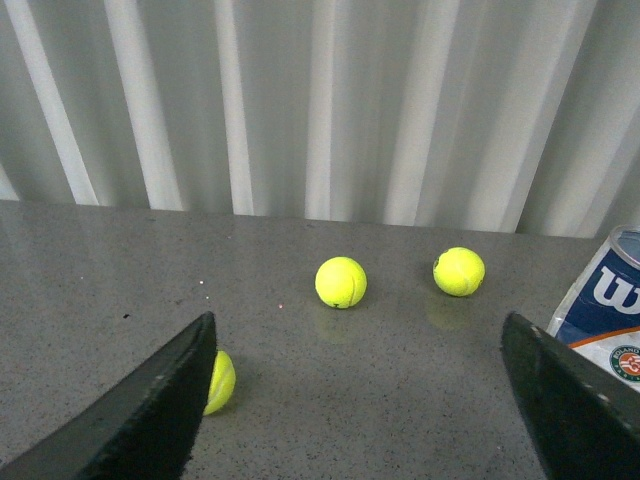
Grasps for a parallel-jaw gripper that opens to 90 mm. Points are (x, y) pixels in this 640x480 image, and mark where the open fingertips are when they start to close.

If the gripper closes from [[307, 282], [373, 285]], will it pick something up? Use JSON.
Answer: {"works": true}

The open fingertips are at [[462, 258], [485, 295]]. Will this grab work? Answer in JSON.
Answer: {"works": true}

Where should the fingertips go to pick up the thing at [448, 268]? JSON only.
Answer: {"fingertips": [[426, 272], [486, 271]]}

